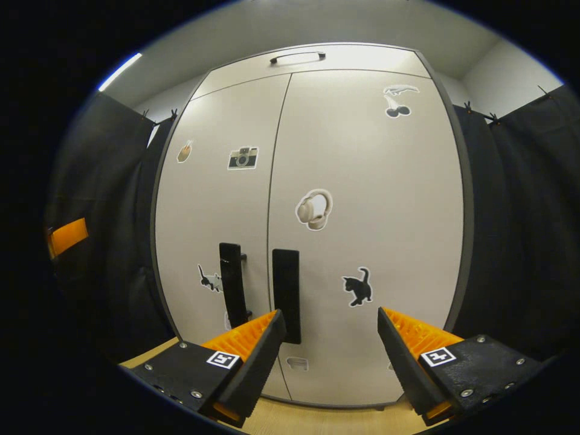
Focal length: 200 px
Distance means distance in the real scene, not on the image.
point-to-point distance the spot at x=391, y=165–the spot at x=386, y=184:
1.3 inches
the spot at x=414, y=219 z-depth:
8.3 inches
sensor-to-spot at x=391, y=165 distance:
8.8 inches
